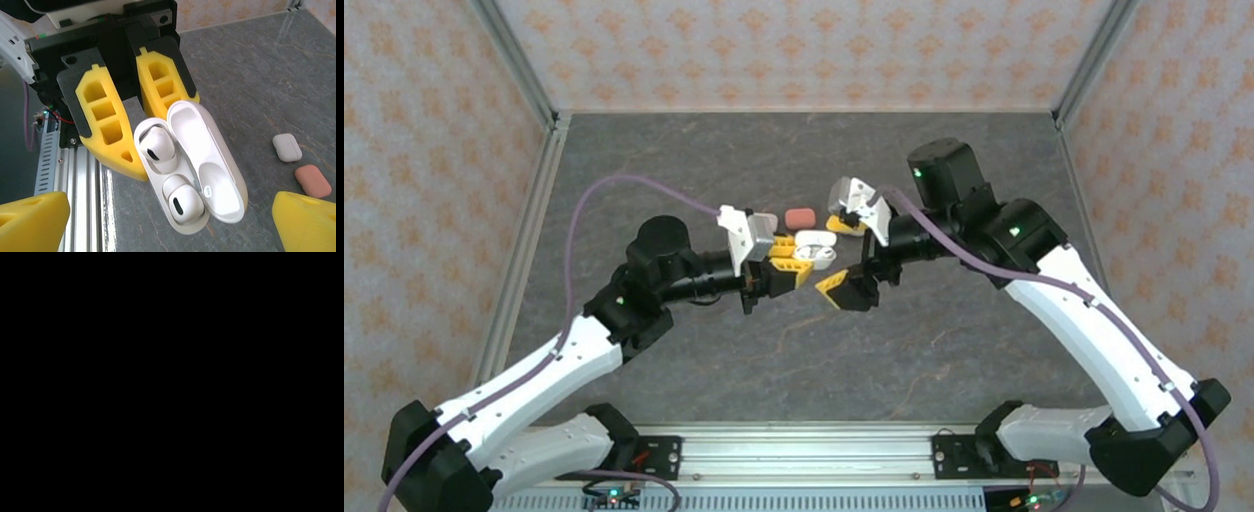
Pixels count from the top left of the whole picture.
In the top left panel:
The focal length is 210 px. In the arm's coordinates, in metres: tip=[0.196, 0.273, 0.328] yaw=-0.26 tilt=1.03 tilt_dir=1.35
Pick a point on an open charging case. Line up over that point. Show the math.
Open charging case: pixel (212, 152)
Where the gripper would land: (171, 202)
Gap right in the image ≈ 0.019 m
Gap up in the image ≈ 0.018 m
Image right, in the arm's axes = (cos(yaw), sin(yaw)) = (cos(-0.26), sin(-0.26)) = (0.966, -0.257)
Image up, in the arm's axes = (-sin(yaw), cos(yaw)) = (0.257, 0.966)
Move = gap right × image right + gap up × image up = 0.019 × (0.966, -0.257) + 0.018 × (0.257, 0.966) = (0.023, 0.013) m
Goal = tip + move = (0.196, 0.273) + (0.023, 0.013) = (0.219, 0.286) m
Length of the move = √(0.023² + 0.013²) = 0.026 m
Lined up to begin with (within 0.02 m)? 0.026 ≥ 0.02, so no
